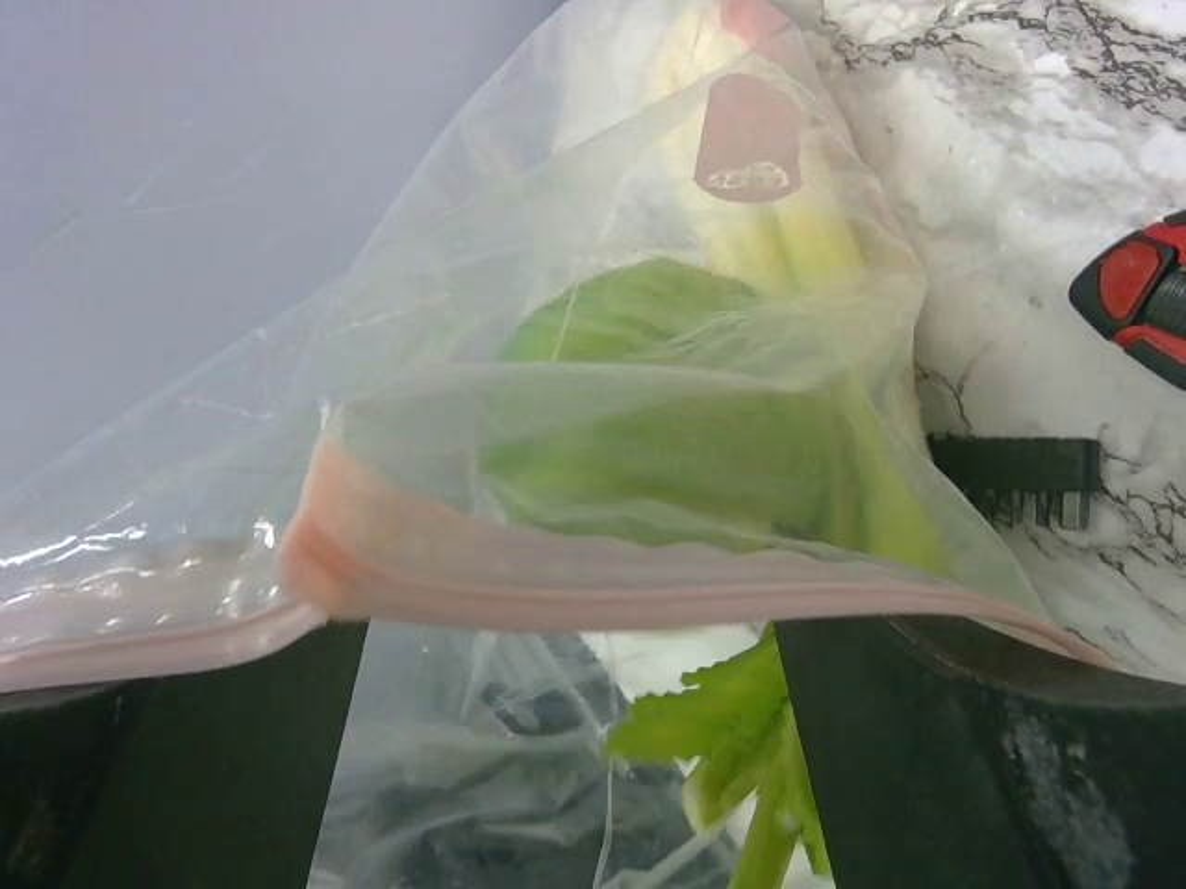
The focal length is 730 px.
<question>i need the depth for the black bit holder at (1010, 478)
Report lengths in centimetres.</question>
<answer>20.1 cm from the camera.</answer>
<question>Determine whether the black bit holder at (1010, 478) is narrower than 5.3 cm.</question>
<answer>yes</answer>
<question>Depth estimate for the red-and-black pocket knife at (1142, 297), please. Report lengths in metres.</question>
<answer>About 0.166 m from the camera.</answer>
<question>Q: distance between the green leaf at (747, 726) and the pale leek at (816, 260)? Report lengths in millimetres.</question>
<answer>I'd say 140 mm.</answer>
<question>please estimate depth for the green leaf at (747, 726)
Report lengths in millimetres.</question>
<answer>Around 193 mm.</answer>
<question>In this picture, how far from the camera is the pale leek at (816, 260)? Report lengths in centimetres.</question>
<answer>22.6 cm, roughly.</answer>
